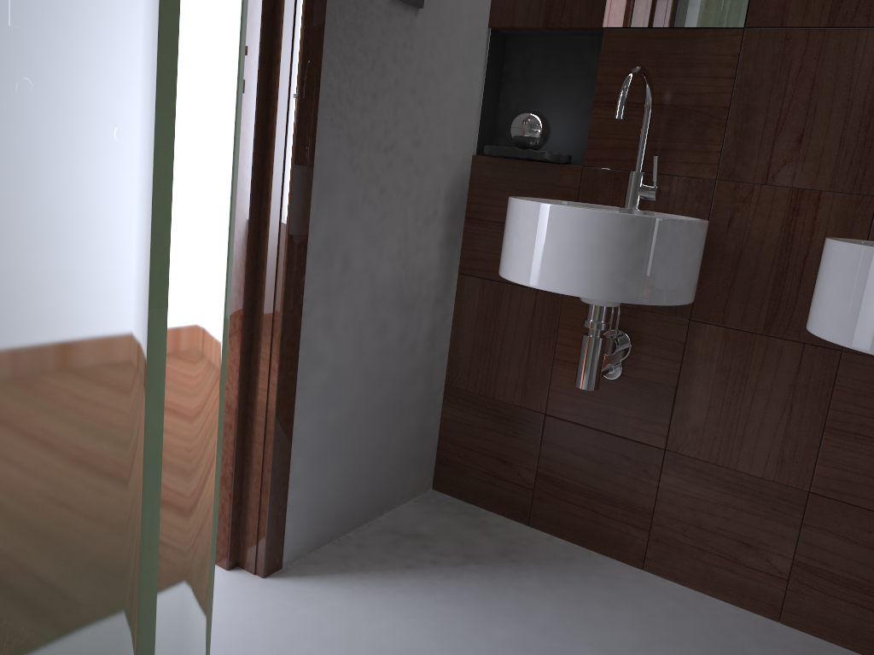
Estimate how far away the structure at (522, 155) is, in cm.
191.2
